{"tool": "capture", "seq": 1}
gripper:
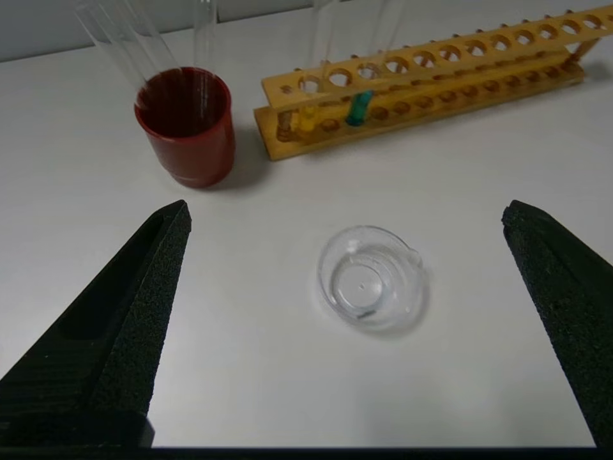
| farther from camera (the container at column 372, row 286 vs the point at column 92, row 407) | The container at column 372, row 286 |
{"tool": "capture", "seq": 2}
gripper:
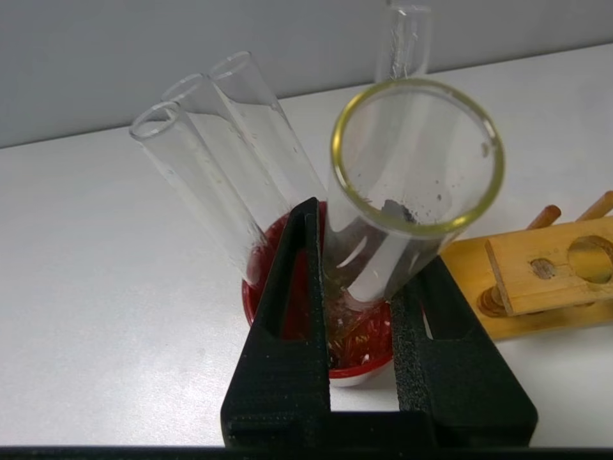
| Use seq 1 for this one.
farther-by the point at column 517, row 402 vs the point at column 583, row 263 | 26 cm |
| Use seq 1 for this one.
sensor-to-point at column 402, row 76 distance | 39 cm |
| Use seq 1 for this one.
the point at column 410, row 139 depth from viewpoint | 47 cm |
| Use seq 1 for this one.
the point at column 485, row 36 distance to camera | 41 cm |
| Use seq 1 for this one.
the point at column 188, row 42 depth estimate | 51 cm |
